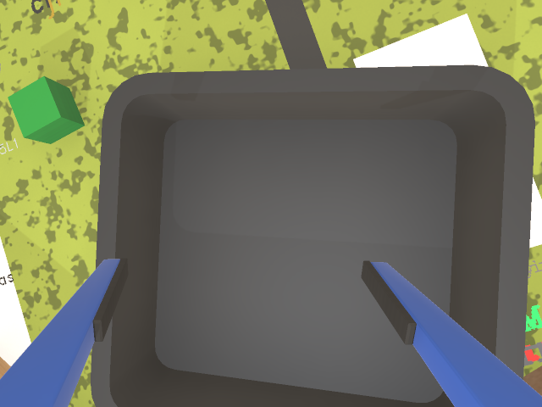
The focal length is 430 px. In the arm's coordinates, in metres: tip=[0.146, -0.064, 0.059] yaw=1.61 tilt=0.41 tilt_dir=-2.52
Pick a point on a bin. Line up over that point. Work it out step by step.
Bin: at (295, 224)
Going straight down, the gripper lands at: (269, 246)
Error right in the picture ≈ 0.011 m
Error up in the picture ≈ 0.011 m
Picture right, in the arm's axes = (cos(yaw), sin(yaw)) = (cos(1.61), sin(1.61)) = (-0.039, 0.999)
Picture up, in the arm's axes = (-sin(yaw), cos(yaw)) = (-0.999, -0.039)
Move = error right * picture right + error up * picture up = 0.011 * (-0.039, 0.999) + 0.011 * (-0.999, -0.039) = (-0.011, 0.011) m
Goal = tip + move = (0.146, -0.064) + (-0.011, 0.011) = (0.135, -0.053) m
Length of the move = sqrt((-0.011)^2 + 0.011^2) = 0.016 m
Lined up before moving (within 0.02 m)? 0.016 < 0.02, so yes
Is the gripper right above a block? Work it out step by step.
Block: at (46, 111)
Going straight down, the gripper lands at: (269, 246)
Error right in the picture ≈ -0.102 m
Error up in the picture ≈ 0.061 m
Picture right, in the arm's axes = (cos(yaw), sin(yaw)) = (cos(1.61), sin(1.61)) = (-0.039, 0.999)
Picture up, in the arm's axes = (-sin(yaw), cos(yaw)) = (-0.999, -0.039)
Move = error right * picture right + error up * picture up = -0.102 * (-0.039, 0.999) + 0.061 * (-0.999, -0.039) = (-0.057, -0.104) m
Goal = tip + move = (0.146, -0.064) + (-0.057, -0.104) = (0.089, -0.168) m
Length of the move = sqrt((-0.057)^2 + (-0.104)^2) = 0.119 m
Lined up (within 0.02 m)? 0.119 >= 0.02, so no
